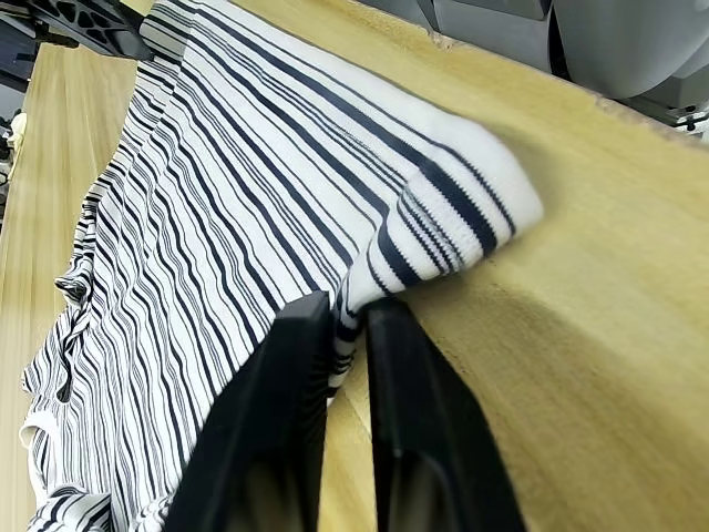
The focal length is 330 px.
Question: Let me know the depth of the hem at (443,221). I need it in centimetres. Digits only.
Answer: 7.4

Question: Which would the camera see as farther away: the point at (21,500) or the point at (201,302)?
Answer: point at (21,500)

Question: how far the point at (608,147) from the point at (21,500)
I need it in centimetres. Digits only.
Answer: 52.1

